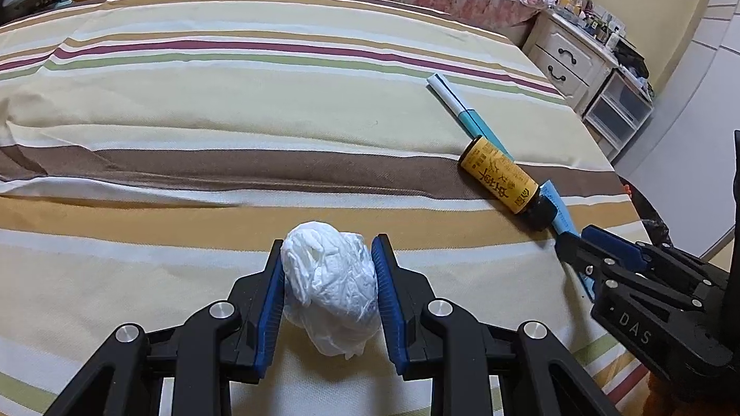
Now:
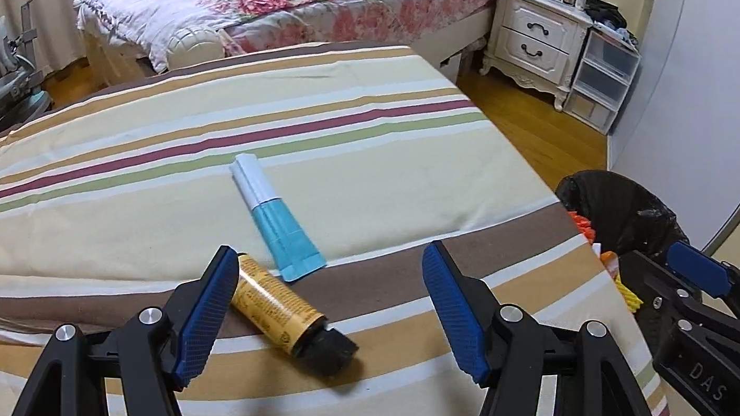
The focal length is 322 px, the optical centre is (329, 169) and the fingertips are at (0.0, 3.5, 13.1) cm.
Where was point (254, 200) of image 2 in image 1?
[460, 107]
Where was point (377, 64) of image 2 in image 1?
[491, 44]
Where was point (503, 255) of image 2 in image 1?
[592, 188]
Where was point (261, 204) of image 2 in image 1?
[466, 110]
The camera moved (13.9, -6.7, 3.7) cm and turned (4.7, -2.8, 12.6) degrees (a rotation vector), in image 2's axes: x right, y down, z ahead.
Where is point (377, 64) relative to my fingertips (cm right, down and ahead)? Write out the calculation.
Match in image 1: (491, 44)
Lens distortion: too large to triangulate
Estimated depth ≈ 31.4 cm
Right of the camera ≈ 4.9 cm
Down from the camera ≈ -10.7 cm
Offset = (right, down, depth) − fingertips = (4.9, -10.7, 31.4) − (0.0, 3.5, 13.1) = (4.9, -14.2, 18.3) cm
Is that point where the fingertips would close? no
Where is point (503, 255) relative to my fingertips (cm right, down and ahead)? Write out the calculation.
Match in image 1: (592, 188)
Lens distortion: too large to triangulate
Estimated depth ≈ 15.8 cm
Right of the camera ≈ 9.8 cm
Down from the camera ≈ 4.9 cm
Offset = (right, down, depth) − fingertips = (9.8, 4.9, 15.8) − (0.0, 3.5, 13.1) = (9.8, 1.4, 2.7) cm
Is that point where the fingertips would close? no
